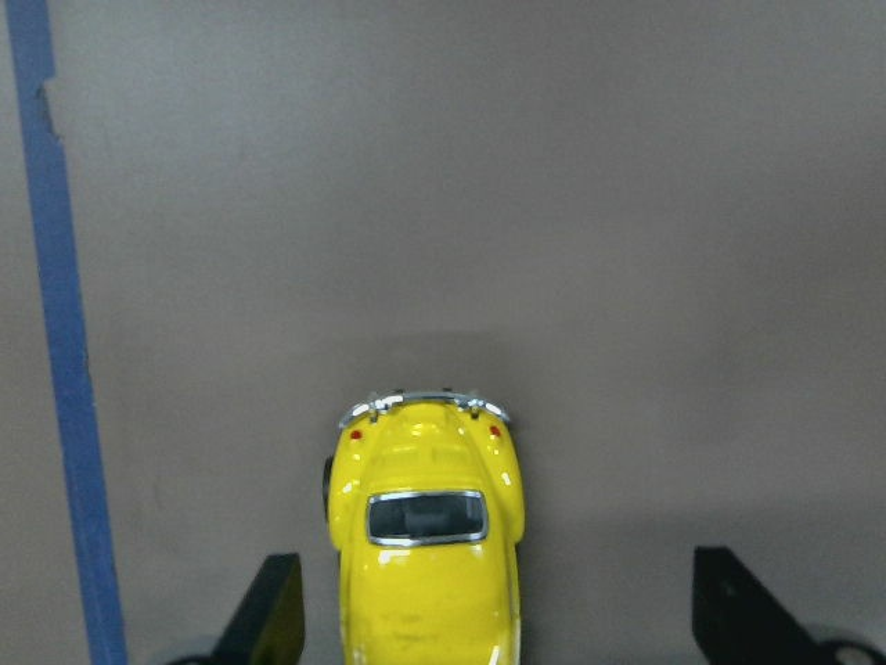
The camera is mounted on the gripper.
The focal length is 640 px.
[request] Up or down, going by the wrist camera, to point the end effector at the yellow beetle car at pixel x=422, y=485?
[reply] Up
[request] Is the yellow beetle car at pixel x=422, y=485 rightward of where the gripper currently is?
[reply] No
